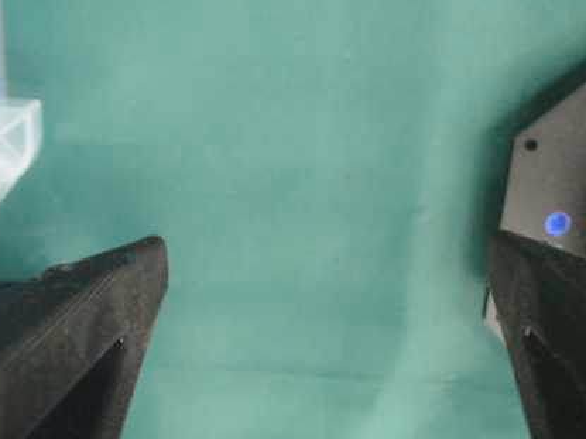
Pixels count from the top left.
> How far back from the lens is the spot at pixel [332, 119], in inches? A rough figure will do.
Roughly 15 in
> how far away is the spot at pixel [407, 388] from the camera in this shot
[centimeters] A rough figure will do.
Roughly 43 cm
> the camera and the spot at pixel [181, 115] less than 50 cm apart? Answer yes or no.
Yes
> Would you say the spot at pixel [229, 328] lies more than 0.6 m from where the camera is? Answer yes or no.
No
